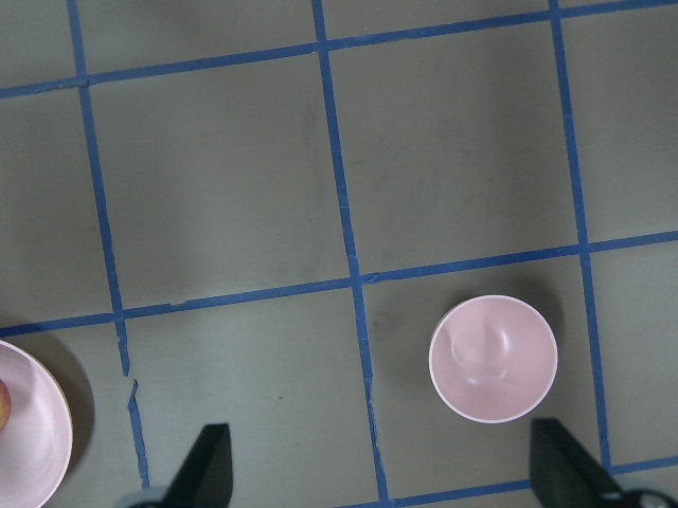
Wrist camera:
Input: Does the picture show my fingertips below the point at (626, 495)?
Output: no
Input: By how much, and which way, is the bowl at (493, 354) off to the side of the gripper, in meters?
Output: 0.141 to the right
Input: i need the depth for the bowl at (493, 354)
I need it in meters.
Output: 0.504
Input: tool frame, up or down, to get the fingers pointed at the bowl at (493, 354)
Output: down
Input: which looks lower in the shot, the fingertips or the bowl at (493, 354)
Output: the fingertips
